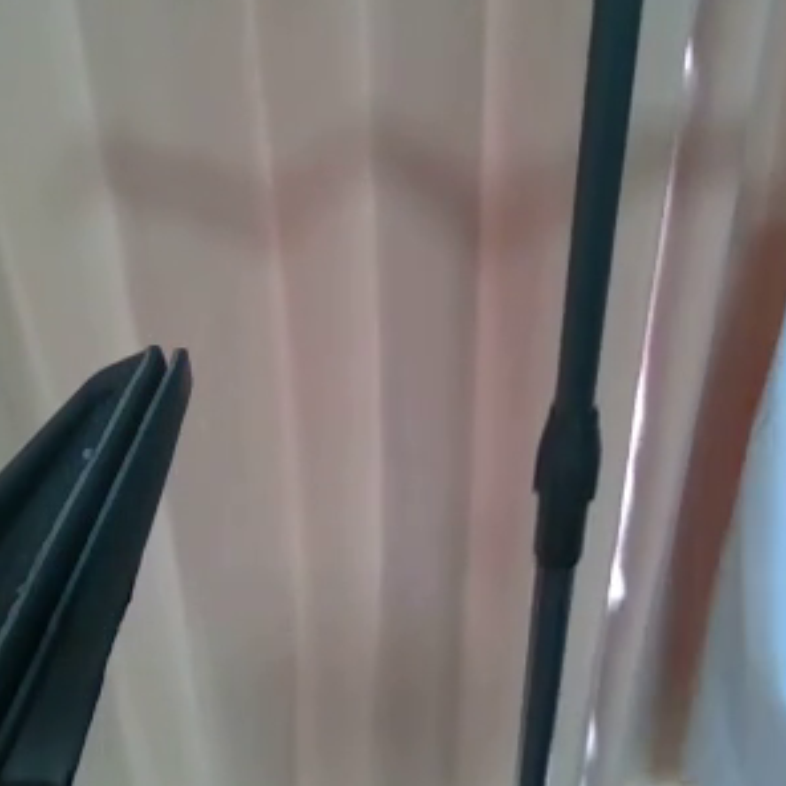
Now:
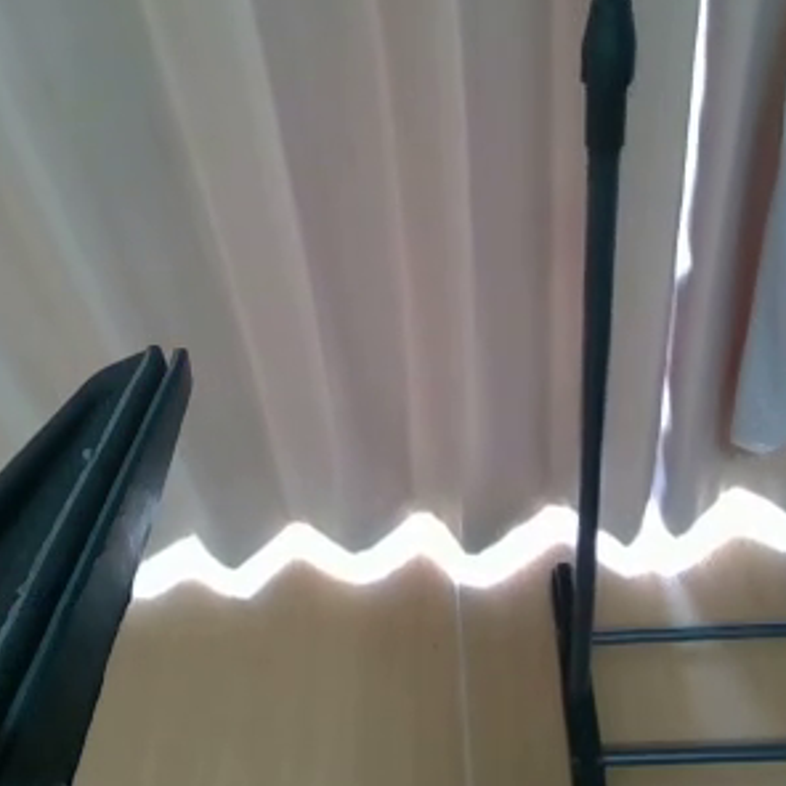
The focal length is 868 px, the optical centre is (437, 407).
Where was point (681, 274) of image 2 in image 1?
[613, 600]
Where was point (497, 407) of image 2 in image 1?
[403, 725]
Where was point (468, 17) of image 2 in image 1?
[396, 335]
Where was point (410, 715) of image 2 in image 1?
out of view
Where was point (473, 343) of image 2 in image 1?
[380, 661]
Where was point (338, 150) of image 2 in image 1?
[237, 459]
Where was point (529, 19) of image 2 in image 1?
[462, 337]
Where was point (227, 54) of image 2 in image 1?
[113, 357]
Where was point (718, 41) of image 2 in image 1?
[665, 378]
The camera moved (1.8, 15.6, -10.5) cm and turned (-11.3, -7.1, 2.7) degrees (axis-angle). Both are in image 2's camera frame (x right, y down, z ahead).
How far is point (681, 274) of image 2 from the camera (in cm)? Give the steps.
Same point in image 1: (613, 600)
Lens distortion: small
With the camera's turn undone = (613, 600) rotated by (11.3, 7.1, -2.7) degrees = (728, 418)
Disparity in y = 418 − 274 = 144 px
Pixels from centre = 418 − 407 = 11 px
Depth = (focal length × move down − pixels from centre × move ahead) ÷ disparity = (868 × 15.6 − 11 × (-10.5)) ÷ 144 = (13540.8 − (-115.5)) ÷ 144 = 13656.3 ÷ 144 = 94.8 cm
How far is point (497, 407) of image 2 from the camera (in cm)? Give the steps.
Same point in image 1: (403, 725)
Lens distortion: small
With the camera's turn undone = (403, 725) rotated by (11.3, 7.1, -2.7) degrees = (520, 541)
Disparity in y = 541 − 407 = 134 px
Pixels from centre = 541 − 407 = 134 px
Depth = (focal length × move down − pixels from centre × move ahead) ÷ disparity = (868 × 15.6 − 134 × (-10.5)) ÷ 134 = (13540.8 − (-1407)) ÷ 134 = 14947.8 ÷ 134 = 111.6 cm
